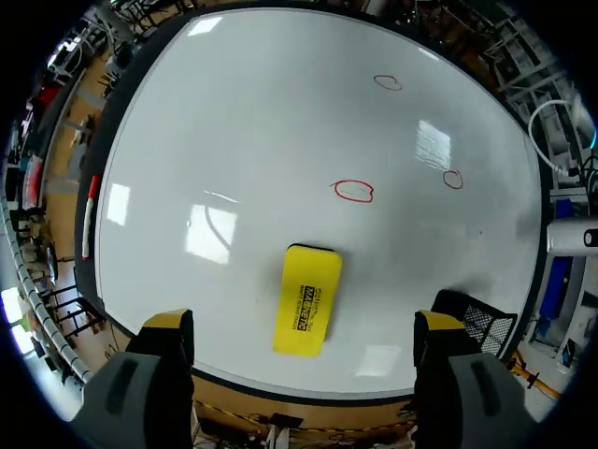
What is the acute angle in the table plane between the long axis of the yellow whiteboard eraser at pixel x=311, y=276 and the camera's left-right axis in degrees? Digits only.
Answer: 81
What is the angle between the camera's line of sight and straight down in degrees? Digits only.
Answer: 0
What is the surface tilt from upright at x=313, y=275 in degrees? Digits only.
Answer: 87
